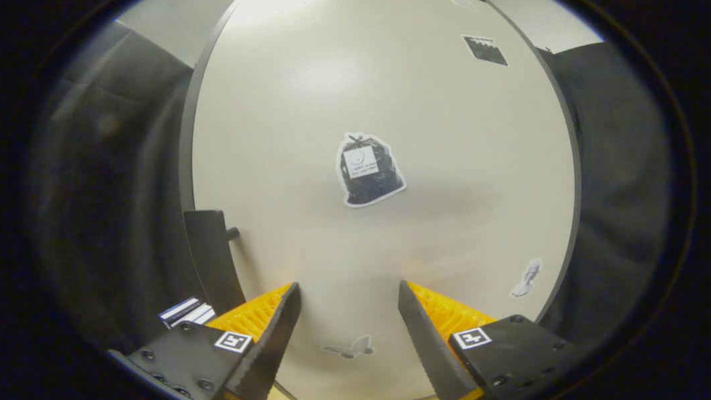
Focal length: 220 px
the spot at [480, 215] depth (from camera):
0.130 metres
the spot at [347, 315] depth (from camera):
0.137 metres
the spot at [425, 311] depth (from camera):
0.092 metres
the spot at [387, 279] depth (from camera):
0.134 metres
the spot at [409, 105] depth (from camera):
0.125 metres
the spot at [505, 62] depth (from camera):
0.122 metres
